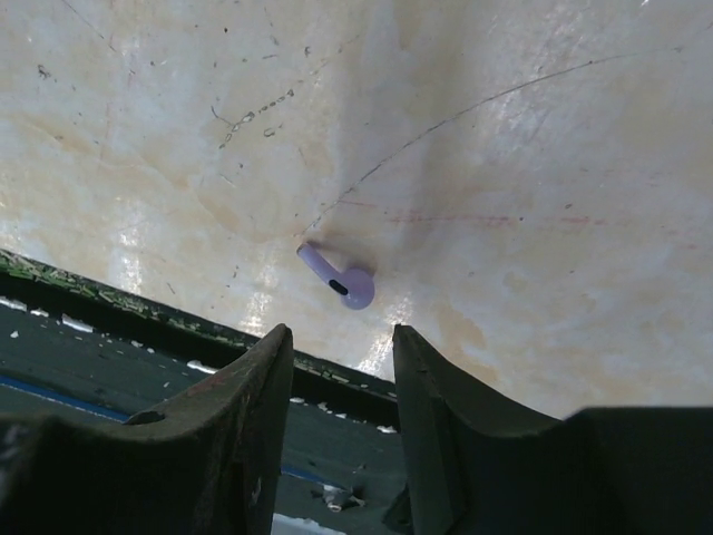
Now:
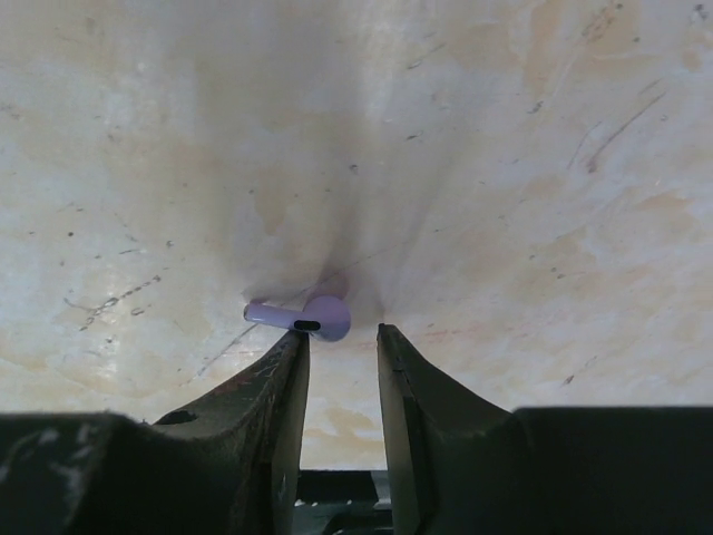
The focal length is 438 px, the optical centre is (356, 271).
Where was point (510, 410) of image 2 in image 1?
[660, 367]
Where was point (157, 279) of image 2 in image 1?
[291, 94]
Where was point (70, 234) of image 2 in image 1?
[225, 30]
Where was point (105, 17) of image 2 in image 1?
out of view
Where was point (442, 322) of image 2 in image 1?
[583, 204]
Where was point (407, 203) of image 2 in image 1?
[556, 17]
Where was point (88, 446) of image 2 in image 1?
on the gripper
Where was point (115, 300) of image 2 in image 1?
[252, 115]
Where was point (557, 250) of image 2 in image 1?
out of view
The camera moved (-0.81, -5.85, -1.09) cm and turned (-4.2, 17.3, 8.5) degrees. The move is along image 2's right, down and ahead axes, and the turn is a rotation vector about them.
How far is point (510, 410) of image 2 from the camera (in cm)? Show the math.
Same point in image 1: (660, 367)
Lens distortion: small
With the camera's turn undone = (660, 367) rotated by (4.2, -17.3, -8.5) degrees = (499, 293)
Disparity in y = 293 - 410 = -117 px
Pixels from centre = 293 - 271 = 22 px
Depth = (focal length · move down - pixels from centre · move ahead) / disparity = (438 · (-5.85) - 22 · (-1.09)) / (-117) = (-2562.3 - (-23.98)) / (-117) = -2538.32 / (-117) = 21.7 cm
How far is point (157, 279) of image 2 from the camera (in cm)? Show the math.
Same point in image 1: (291, 94)
Lens distortion: small
With the camera's turn undone = (291, 94) rotated by (4.2, -17.3, -8.5) degrees = (107, 57)
Disparity in y = 57 - 279 = -222 px
Pixels from centre = 57 - 271 = -214 px
Depth = (focal length · move down - pixels from centre · move ahead) / disparity = (438 · (-5.85) - (-214) · (-1.09)) / (-222) = (-2562.3 - 233.26) / (-222) = -2795.56 / (-222) = 12.6 cm
